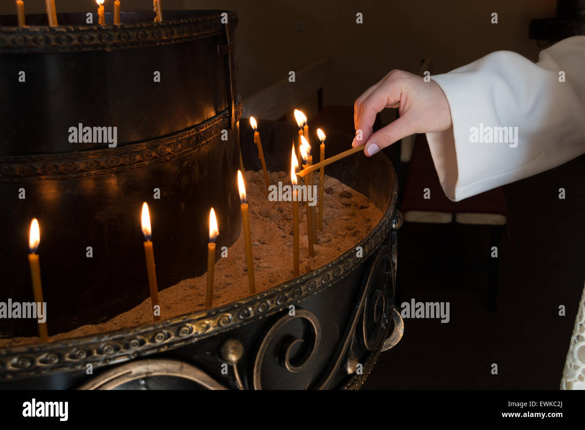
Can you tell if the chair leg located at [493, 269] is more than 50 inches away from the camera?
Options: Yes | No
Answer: Yes
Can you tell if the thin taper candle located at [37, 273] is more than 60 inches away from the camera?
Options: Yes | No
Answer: No
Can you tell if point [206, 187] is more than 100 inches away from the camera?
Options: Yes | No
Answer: No
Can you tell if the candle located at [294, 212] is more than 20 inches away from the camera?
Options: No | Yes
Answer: Yes
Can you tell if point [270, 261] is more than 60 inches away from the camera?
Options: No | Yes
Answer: No
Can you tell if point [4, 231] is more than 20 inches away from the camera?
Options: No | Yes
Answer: Yes
